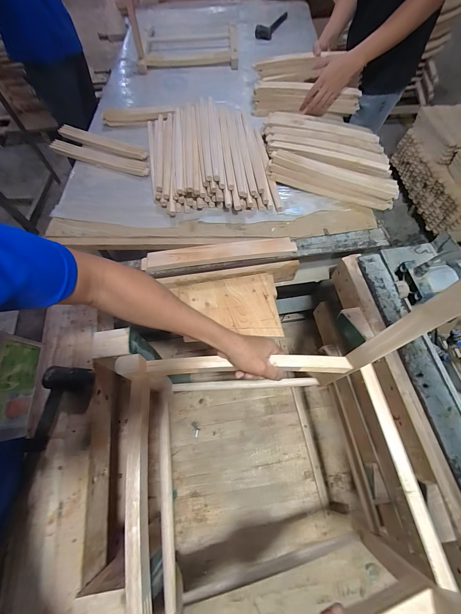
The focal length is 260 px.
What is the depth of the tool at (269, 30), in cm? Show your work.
Edges: (254, 32), (287, 17)
True size across the view ≈ 18.0 cm
Size in the image = √((287 − 254)² + (32 − 17)²) = 36 px
Distance = focal length × true size / size in the image = 260 × 18.0 / 36 = 130.0 cm
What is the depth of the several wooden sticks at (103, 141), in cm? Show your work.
Edges: (58, 130), (147, 156)
True size across the view ≈ 33.4 cm
Size in the image = √((147 − 58)² + (156 − 130)²) = 93 px
Distance = focal length × true size / size in the image = 260 × 33.4 / 93 = 93.4 cm
